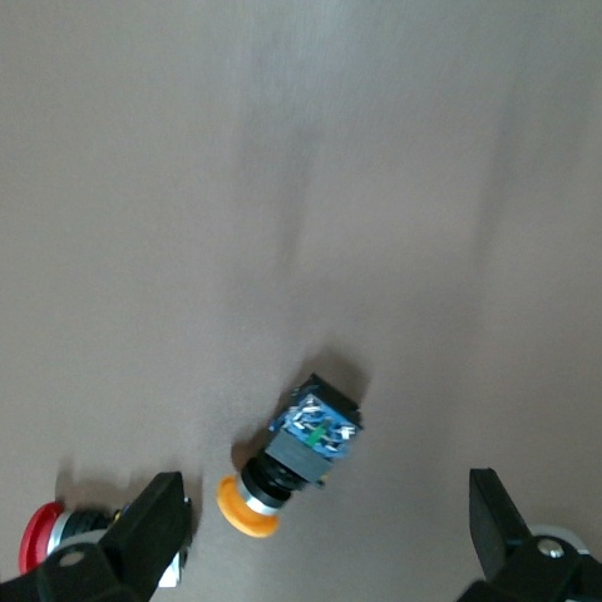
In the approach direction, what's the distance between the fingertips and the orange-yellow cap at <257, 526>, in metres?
0.073 m
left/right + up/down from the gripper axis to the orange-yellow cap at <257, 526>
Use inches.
1.6 in to the left, 2.4 in down
